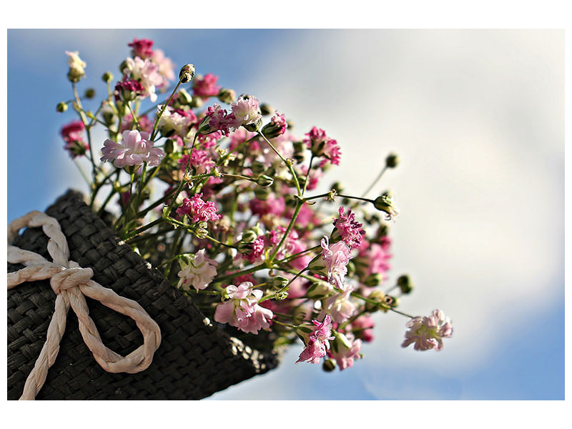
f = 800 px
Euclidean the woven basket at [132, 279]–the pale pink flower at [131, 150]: 24 millimetres
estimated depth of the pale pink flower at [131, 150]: 150 millimetres
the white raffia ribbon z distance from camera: 148 millimetres
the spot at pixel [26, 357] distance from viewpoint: 148 millimetres
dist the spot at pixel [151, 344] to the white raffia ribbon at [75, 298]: 16 millimetres
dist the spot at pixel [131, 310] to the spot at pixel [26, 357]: 21 millimetres
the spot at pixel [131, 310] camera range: 147 millimetres
